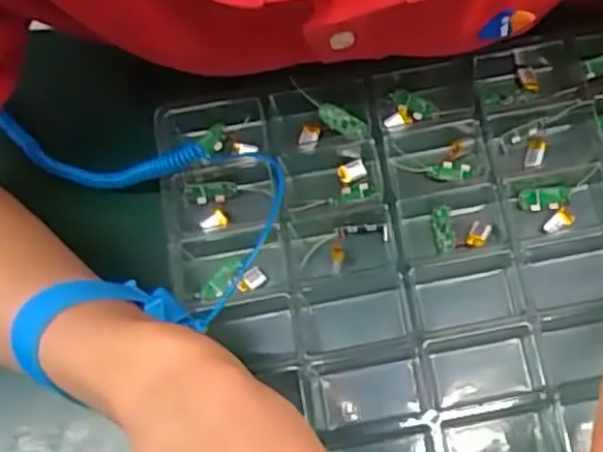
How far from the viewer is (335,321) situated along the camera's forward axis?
1.263 ft

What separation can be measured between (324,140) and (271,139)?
0.099 ft

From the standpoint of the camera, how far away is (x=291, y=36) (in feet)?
1.11

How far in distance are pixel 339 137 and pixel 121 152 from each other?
143mm

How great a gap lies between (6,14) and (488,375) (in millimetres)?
295

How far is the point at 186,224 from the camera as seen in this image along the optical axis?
0.40 m

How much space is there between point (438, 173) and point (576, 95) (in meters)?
0.09

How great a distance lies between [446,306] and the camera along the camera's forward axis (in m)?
0.40

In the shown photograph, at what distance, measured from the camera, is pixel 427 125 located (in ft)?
1.34

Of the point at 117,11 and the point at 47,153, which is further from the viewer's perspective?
the point at 47,153

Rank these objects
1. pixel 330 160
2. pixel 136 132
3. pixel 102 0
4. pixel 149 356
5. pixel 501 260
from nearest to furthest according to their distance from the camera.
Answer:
pixel 149 356 → pixel 102 0 → pixel 501 260 → pixel 330 160 → pixel 136 132

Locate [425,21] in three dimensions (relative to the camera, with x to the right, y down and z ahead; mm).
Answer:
(56, -92, 323)

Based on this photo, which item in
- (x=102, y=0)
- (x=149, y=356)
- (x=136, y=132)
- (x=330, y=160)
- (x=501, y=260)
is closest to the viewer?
(x=149, y=356)

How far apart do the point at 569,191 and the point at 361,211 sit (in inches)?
4.46

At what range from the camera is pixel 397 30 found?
1.081ft

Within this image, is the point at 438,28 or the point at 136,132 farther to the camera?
the point at 136,132

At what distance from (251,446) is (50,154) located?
284 mm

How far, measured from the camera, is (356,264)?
392 millimetres

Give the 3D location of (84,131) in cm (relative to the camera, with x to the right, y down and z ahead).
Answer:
(-12.7, -5.6, 45.2)

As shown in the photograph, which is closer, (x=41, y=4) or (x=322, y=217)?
(x=41, y=4)

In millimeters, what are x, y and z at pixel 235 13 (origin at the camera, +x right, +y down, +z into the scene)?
(-28, -93, 326)

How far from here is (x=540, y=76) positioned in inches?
15.91

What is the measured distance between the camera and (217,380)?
21.6cm
